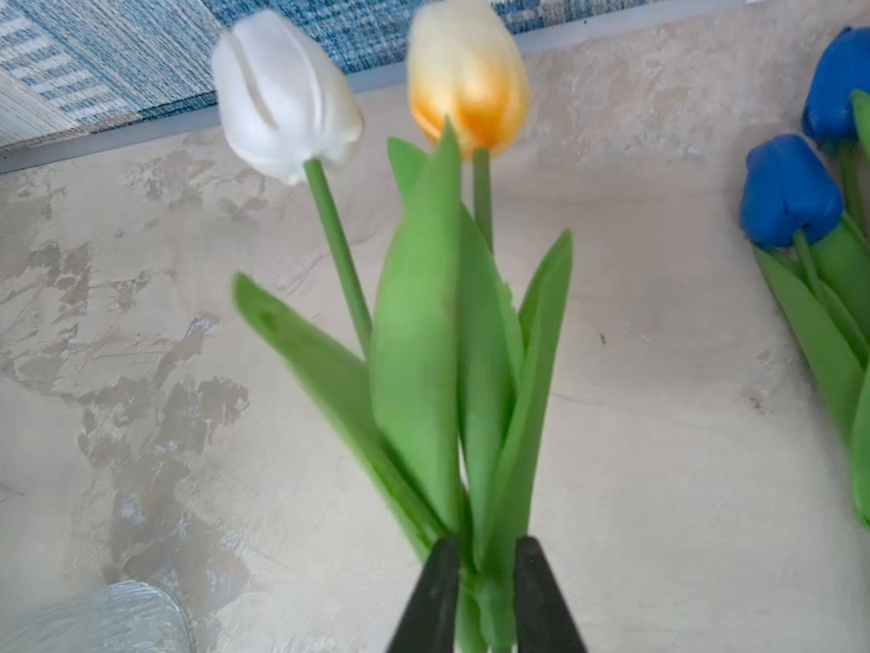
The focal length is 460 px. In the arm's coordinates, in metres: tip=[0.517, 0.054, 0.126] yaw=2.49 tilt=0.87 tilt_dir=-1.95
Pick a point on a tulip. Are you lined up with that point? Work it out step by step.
Tulip: at (793, 203)
Where the gripper would land if lowered straight down: (480, 570)
Offset right in the image ~ 0.099 m
Offset up in the image ~ 0.107 m
Image right, in the arm's axes = (cos(yaw), sin(yaw)) = (cos(2.49), sin(2.49)) = (-0.795, 0.606)
Image up, in the arm's axes = (-sin(yaw), cos(yaw)) = (-0.606, -0.795)
Move = offset right * image right + offset up * image up = 0.099 * (-0.795, 0.606) + 0.107 * (-0.606, -0.795) = (-0.144, -0.025) m
Goal = tip + move = (0.517, 0.054) + (-0.144, -0.025) = (0.373, 0.029) m
Length of the move = sqrt((-0.144)**2 + (-0.025)**2) = 0.146 m
Lined up (within 0.02 m)? 0.146 >= 0.02, so no
